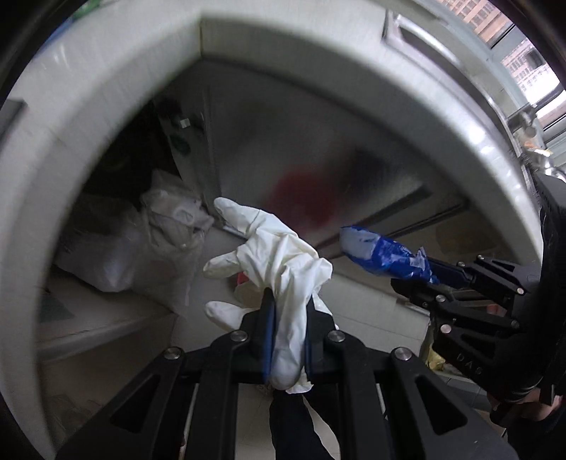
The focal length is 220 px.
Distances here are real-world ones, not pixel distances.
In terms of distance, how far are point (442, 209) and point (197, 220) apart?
1.975 feet

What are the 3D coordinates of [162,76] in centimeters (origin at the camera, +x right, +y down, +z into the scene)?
(-9.7, -12.8, 11.4)

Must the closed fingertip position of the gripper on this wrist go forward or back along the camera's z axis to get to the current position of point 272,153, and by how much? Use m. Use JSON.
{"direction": "forward", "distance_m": 0.111}

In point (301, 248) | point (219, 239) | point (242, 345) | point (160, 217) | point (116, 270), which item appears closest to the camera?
point (242, 345)

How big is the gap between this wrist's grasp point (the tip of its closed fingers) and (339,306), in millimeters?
749

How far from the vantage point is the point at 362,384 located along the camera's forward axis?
2.02 inches

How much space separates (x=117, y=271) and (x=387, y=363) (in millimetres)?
445

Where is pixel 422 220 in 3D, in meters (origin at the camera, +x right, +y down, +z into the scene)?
(0.184, -0.025, 0.249)

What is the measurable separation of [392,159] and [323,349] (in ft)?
0.57

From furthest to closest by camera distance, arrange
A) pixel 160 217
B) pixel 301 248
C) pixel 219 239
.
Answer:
pixel 219 239
pixel 160 217
pixel 301 248

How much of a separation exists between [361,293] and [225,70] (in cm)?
87.6

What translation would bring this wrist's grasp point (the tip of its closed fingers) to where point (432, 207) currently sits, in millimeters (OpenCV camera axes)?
(174, -72, 80)

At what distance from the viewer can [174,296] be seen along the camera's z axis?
605mm

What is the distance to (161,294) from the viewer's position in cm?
57.6

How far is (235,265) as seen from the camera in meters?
0.12

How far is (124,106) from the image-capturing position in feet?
0.33

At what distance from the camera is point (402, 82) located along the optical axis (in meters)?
0.10

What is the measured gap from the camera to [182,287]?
636 mm

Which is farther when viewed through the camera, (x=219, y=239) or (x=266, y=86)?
(x=219, y=239)

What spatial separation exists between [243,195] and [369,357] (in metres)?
0.39

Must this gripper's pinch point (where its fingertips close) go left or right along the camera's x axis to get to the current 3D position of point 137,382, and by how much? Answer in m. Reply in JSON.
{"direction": "left", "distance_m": 0.049}

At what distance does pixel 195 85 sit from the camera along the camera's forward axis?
0.16 metres

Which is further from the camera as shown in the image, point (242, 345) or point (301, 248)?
point (301, 248)

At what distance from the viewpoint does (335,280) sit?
2.710 feet

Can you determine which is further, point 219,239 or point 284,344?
point 219,239

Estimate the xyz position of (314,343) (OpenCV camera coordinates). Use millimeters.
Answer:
(12, 40, 76)

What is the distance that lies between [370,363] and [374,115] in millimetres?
157
